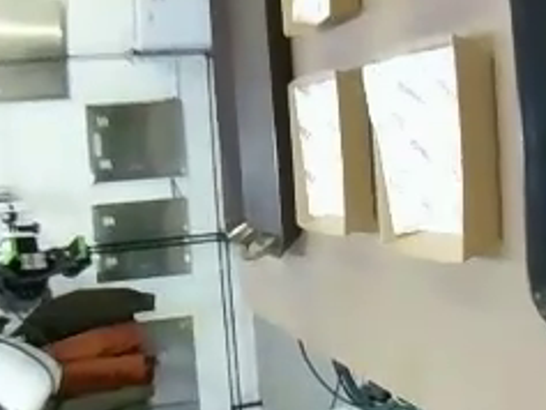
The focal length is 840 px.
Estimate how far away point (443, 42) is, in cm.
53.6
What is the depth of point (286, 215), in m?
0.91
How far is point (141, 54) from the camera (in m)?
3.87
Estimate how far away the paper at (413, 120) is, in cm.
59.7
